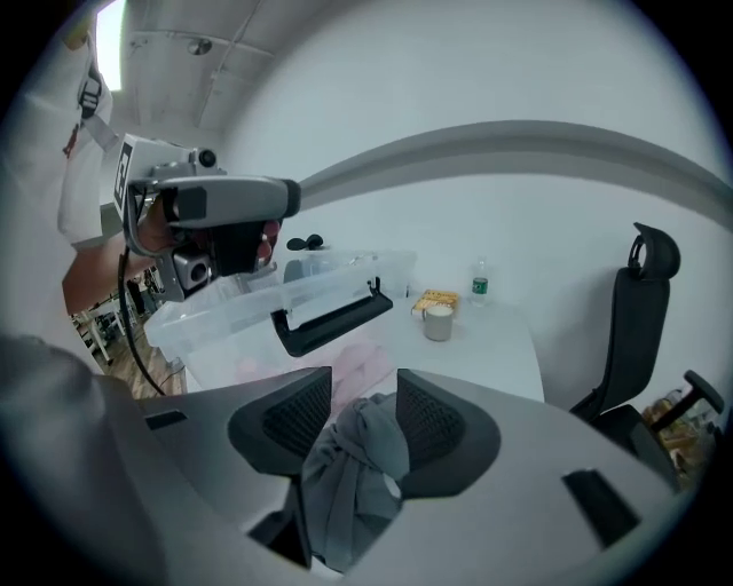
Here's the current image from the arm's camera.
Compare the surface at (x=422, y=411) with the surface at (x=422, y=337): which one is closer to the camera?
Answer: The surface at (x=422, y=411).
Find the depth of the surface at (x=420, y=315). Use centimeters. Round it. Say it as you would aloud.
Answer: Sixty-seven centimetres.
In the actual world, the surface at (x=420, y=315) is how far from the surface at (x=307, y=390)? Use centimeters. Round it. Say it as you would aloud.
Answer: Sixty-five centimetres.
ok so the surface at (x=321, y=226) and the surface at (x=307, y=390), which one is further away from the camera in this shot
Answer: The surface at (x=321, y=226).
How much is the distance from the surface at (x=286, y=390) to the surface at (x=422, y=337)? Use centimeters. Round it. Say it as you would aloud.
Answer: Fifty-five centimetres.
